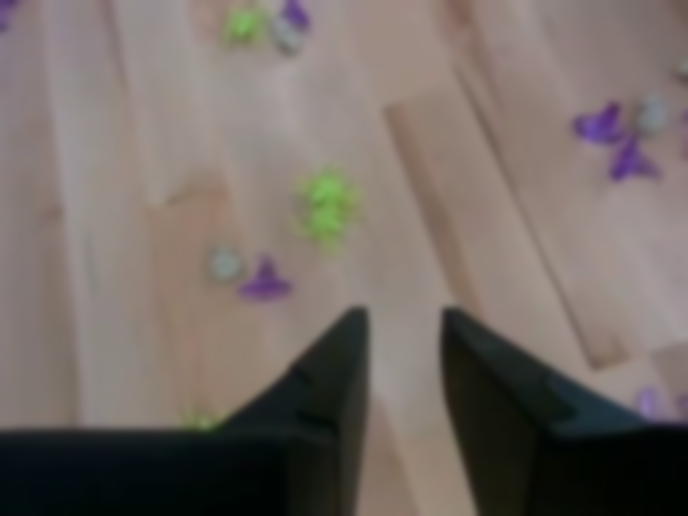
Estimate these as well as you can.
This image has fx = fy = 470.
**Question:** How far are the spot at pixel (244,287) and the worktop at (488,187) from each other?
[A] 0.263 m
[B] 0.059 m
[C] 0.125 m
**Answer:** C

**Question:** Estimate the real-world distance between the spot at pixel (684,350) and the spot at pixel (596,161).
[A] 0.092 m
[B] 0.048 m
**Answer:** A

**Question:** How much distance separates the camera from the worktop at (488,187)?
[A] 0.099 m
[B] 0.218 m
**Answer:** B

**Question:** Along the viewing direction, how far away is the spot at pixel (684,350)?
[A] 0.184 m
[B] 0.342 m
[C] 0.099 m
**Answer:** A

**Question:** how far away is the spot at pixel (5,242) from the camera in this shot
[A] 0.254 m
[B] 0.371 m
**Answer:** A

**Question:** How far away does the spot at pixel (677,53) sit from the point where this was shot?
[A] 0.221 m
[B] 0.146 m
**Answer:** A

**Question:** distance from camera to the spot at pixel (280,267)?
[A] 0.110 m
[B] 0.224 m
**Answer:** B

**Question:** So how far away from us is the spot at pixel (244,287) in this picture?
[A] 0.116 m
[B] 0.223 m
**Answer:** B

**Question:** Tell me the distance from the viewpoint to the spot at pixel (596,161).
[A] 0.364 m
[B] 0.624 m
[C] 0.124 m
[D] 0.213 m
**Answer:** D

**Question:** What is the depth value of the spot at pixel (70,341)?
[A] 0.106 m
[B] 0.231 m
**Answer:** B

